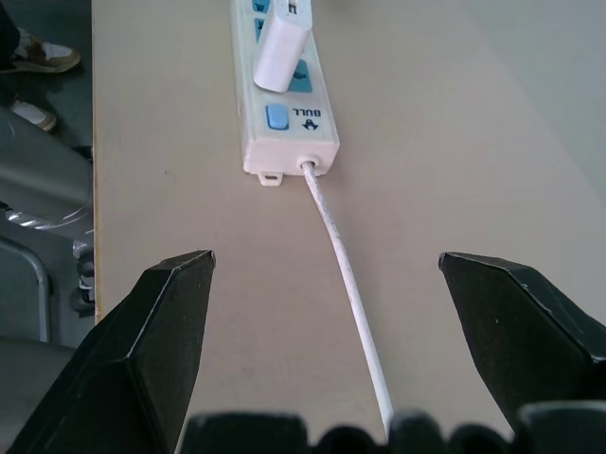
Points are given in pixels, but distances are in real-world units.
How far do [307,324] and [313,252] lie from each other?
0.046 metres

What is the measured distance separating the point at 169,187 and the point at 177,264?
6.37 inches

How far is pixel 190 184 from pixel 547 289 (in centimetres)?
20.5

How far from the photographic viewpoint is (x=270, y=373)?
19.5cm

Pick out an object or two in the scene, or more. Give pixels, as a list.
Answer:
- floor [78,112]

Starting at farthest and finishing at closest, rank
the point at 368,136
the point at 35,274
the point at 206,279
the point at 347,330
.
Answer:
the point at 35,274
the point at 368,136
the point at 347,330
the point at 206,279

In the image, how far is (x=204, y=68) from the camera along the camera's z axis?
0.287 m

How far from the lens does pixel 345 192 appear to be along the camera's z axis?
26.4 centimetres

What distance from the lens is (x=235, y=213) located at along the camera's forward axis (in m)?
0.234

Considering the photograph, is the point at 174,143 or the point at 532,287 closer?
the point at 532,287

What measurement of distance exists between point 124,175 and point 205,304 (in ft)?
0.528

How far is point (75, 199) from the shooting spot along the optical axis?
445 millimetres

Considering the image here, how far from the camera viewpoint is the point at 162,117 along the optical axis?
0.834ft

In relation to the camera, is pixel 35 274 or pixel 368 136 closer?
pixel 368 136

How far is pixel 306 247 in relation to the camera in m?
0.235

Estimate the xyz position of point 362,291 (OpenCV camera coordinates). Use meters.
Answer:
(0.039, 0.040, 0.229)

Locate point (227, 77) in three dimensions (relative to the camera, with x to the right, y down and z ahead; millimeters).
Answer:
(-54, -117, 289)

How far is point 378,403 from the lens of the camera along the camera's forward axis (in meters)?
0.200
